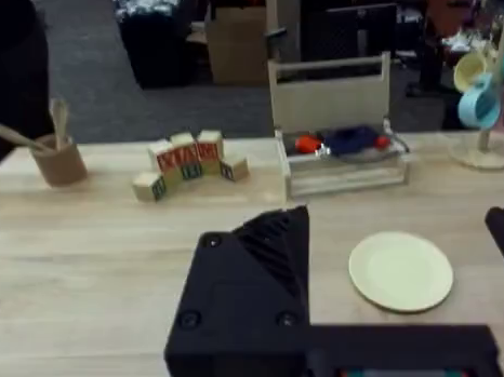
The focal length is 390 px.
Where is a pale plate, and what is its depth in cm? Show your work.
Location: (400, 268)
Opposite edges: (350, 255), (450, 288)
Span in the image = √((450 − 350)² + (288 − 255)²) = 105 px
Actual span ≈ 11.4 cm
Depth = focal length × actual span ÷ span in the image = 390 × 11.4 ÷ 105 = 42.3 cm
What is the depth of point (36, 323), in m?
0.408
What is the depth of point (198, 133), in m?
2.556
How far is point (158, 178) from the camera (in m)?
0.563
